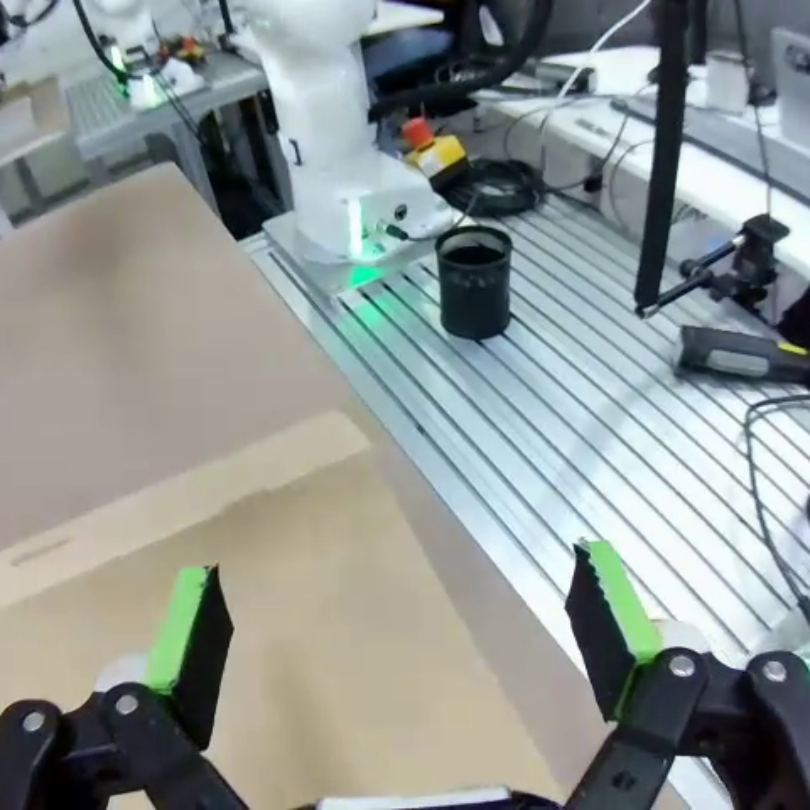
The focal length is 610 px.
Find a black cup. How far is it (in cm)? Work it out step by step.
Position in the image: (475, 280)
Edges: (473, 225), (473, 340)
Apparent size = 340 − 225 = 115 px
Physical size ≈ 12.6 cm
Depth = focal length × physical size / apparent size = 610 × 12.6 / 115 = 66.8 cm
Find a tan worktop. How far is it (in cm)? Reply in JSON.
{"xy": [43, 373], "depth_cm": 50.4}
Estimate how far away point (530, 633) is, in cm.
30.2
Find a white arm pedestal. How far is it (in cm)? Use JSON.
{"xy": [326, 135], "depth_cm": 66.2}
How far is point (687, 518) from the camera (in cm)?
48.1
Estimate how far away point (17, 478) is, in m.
0.421
